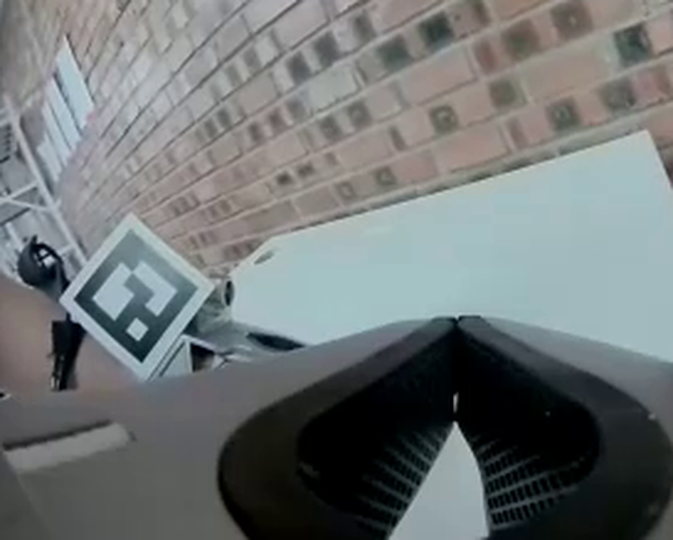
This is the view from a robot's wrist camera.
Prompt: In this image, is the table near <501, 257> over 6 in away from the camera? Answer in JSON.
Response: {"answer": true}

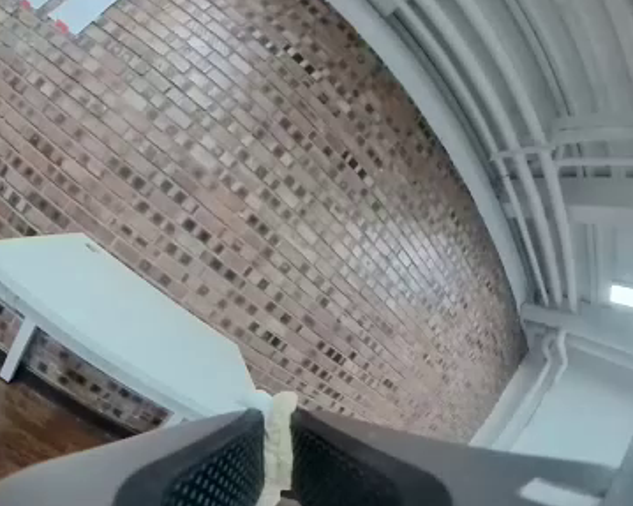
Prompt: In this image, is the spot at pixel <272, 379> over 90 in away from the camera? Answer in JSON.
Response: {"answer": false}

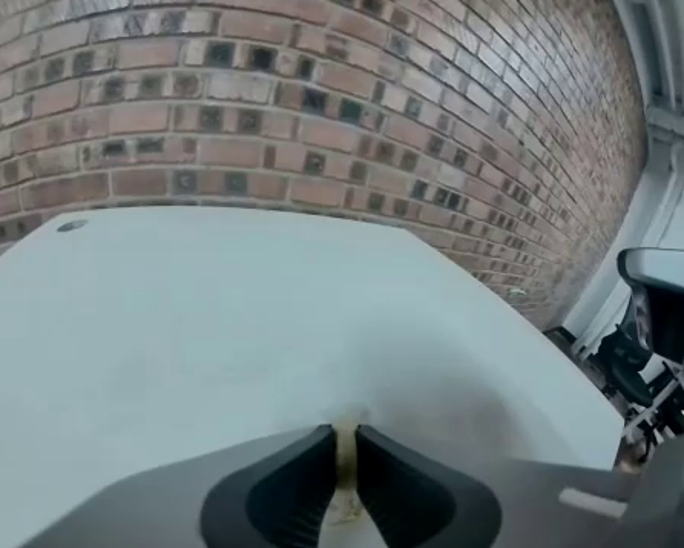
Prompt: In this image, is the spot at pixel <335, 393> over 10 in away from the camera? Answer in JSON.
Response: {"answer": false}

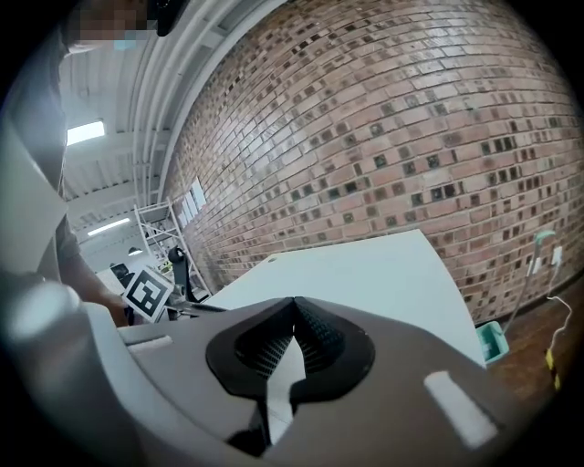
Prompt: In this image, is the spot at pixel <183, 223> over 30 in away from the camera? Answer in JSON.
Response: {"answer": true}

